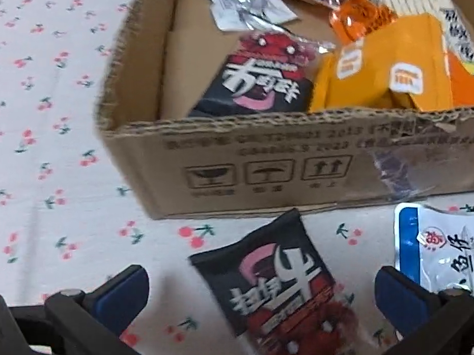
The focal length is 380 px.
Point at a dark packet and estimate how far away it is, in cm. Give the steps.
Location: (276, 292)
Edge pixels: (232, 328), (329, 273)
Apparent size = √((329 - 232)² + (328 - 273)²) = 112 px
Real size ≈ 5.0 cm
Depth = focal length · real size / apparent size = 380 · 5.0 / 112 = 17.0 cm
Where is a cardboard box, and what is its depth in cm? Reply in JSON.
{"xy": [256, 163], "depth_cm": 15.1}
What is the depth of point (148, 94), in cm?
19.0
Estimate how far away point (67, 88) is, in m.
0.240
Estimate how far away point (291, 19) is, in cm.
25.5
